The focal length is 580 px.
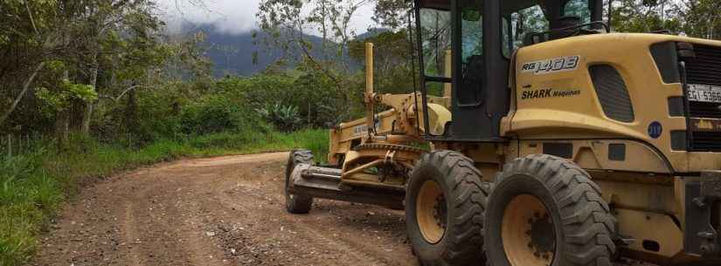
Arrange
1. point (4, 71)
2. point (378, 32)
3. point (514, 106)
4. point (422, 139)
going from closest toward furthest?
point (514, 106) → point (422, 139) → point (4, 71) → point (378, 32)

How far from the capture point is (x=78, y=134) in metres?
16.0

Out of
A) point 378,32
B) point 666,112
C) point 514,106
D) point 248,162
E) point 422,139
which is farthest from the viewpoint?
point 378,32

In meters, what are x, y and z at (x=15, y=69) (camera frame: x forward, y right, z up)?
(10.14, -6.05, 1.12)

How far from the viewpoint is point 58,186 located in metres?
9.84

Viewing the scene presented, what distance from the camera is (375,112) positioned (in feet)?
27.2

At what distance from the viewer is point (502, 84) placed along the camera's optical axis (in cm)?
503

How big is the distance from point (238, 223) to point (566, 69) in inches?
187

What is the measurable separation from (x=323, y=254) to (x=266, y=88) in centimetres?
2628

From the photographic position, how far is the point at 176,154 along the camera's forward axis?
19.0 metres

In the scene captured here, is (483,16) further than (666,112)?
Yes

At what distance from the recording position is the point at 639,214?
3.76 m

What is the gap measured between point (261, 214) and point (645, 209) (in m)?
5.69

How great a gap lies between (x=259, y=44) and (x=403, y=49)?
951 cm

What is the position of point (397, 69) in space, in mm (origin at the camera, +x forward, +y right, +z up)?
(19297, 1224, 2127)

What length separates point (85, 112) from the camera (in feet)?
58.3

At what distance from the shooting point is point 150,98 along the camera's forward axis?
21.3 metres

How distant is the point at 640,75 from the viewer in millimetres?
3748

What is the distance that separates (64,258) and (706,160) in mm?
5623

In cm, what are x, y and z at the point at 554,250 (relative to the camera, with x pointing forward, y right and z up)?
(381, 128, -78)

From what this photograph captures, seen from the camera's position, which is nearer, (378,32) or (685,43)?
(685,43)

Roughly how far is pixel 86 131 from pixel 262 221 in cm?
1229

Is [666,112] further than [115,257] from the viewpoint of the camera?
No
